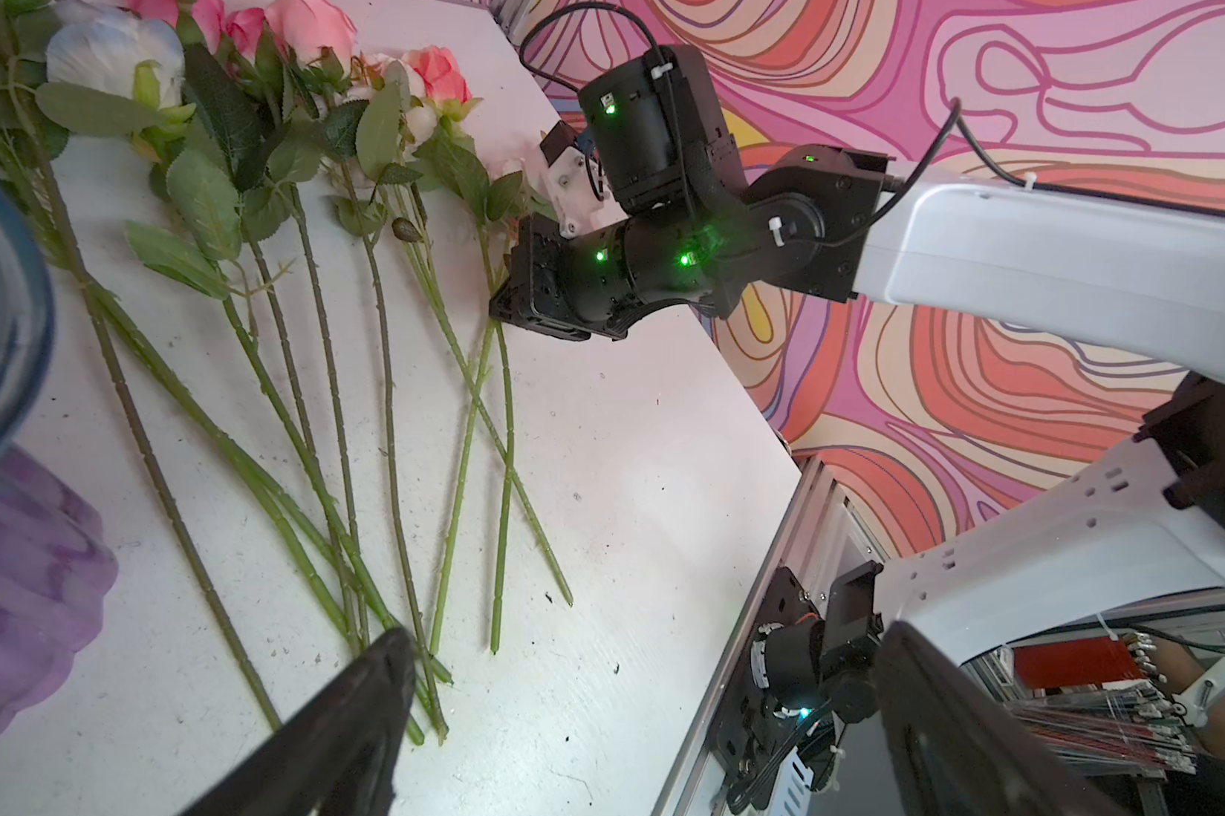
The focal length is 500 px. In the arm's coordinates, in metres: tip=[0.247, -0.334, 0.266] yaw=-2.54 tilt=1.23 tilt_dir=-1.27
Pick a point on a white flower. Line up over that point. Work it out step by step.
White flower: pixel (99, 49)
Spot straight below the gripper: (312, 739)
Gap right in the picture ≈ -0.215 m
Gap up in the picture ≈ 0.279 m
Picture right, in the arm's axes = (cos(yaw), sin(yaw)) = (cos(-2.54), sin(-2.54)) = (-0.824, -0.566)
Picture up, in the arm's axes = (-sin(yaw), cos(yaw)) = (0.566, -0.824)
Move = gap right · picture right + gap up · picture up = -0.215 · (-0.824, -0.566) + 0.279 · (0.566, -0.824) = (0.335, -0.108) m
Goal = tip + move = (0.247, -0.334) + (0.335, -0.108) = (0.582, -0.442) m
Length of the move = √(0.335² + (-0.108)²) = 0.352 m
Already lined up (within 0.02 m)? 0.352 ≥ 0.02, so no
